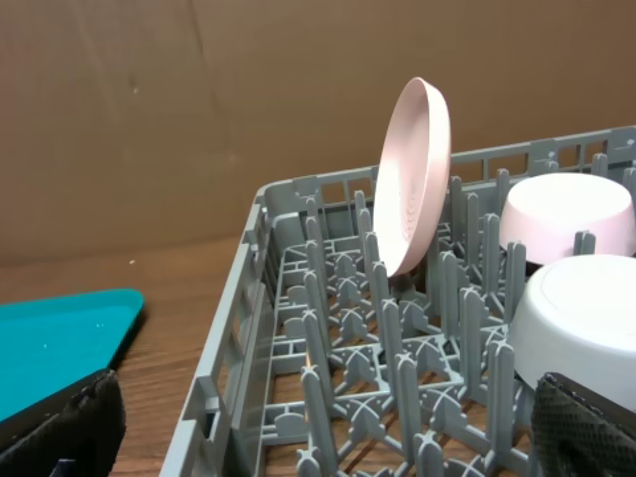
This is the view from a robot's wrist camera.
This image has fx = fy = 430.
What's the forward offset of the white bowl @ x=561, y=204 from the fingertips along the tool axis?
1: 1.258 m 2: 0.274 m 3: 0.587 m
2: 0.274 m
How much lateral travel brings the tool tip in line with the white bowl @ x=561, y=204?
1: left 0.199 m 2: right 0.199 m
2: right 0.199 m
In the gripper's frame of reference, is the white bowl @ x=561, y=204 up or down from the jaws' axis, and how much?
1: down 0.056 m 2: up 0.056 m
1: down 0.056 m
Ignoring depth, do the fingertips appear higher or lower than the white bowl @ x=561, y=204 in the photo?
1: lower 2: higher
1: lower
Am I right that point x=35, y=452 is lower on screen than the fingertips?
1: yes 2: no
1: yes
